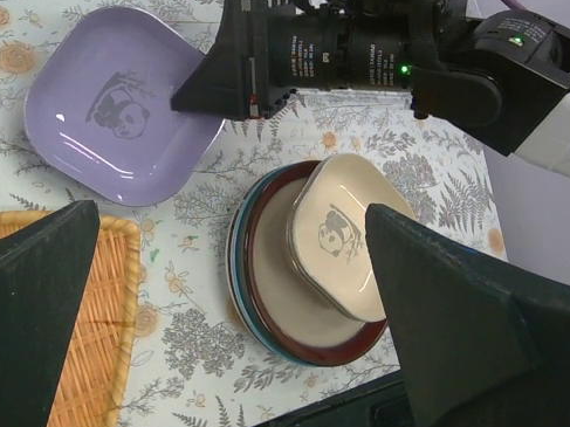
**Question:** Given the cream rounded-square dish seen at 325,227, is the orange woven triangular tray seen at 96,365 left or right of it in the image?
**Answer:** left

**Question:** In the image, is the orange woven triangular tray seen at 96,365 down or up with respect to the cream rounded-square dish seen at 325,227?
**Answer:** down

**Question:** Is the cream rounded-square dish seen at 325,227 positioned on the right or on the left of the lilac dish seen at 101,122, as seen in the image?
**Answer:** right

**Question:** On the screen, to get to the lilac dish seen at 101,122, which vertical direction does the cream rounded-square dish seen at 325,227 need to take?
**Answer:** up

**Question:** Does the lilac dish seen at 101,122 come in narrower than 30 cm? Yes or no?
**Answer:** yes

